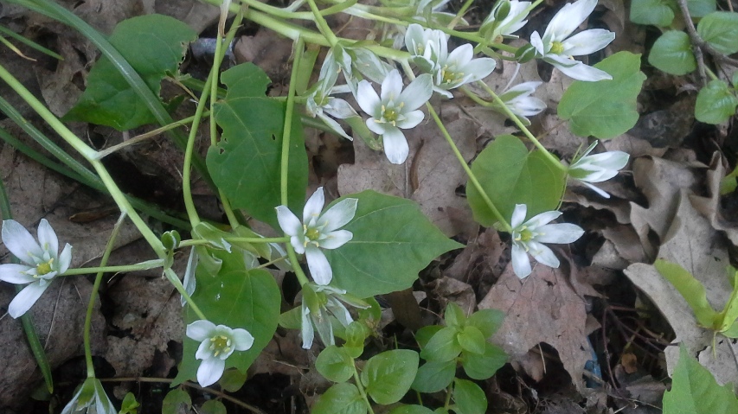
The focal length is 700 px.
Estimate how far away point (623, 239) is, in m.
0.284
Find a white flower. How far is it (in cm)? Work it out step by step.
Position in the image: (34, 263)
Edge pixels: (19, 316), (41, 219)
Span in the image = sqrt((41 - 19)**2 + (316 - 219)**2) = 99 px
True span ~ 2.8 cm
Depth = focal length * true span / span in the image = 700 * 2.8 / 99 = 19.8 cm
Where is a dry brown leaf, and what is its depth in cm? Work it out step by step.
Position in the image: (542, 316)
Edge pixels: (501, 276), (587, 360)
Span in the image = sqrt((587 - 501)**2 + (360 - 276)**2) = 120 px
True span ~ 4.7 cm
Depth = focal length * true span / span in the image = 700 * 4.7 / 120 = 27.4 cm
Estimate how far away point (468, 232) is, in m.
0.271
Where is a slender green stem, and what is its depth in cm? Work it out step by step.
Position in the image: (467, 168)
Edge pixels: (426, 104), (506, 228)
Span in the image = sqrt((506 - 426)**2 + (228 - 104)**2) = 148 px
True span ~ 4.6 cm
Depth = focal length * true span / span in the image = 700 * 4.6 / 148 = 21.8 cm
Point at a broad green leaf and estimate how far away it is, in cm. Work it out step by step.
Position in the image: (256, 148)
Edge pixels: (240, 65), (272, 225)
Span in the image = sqrt((272 - 240)**2 + (225 - 65)**2) = 163 px
True span ~ 4.9 cm
Depth = focal length * true span / span in the image = 700 * 4.9 / 163 = 21.0 cm
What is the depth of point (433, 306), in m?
0.262
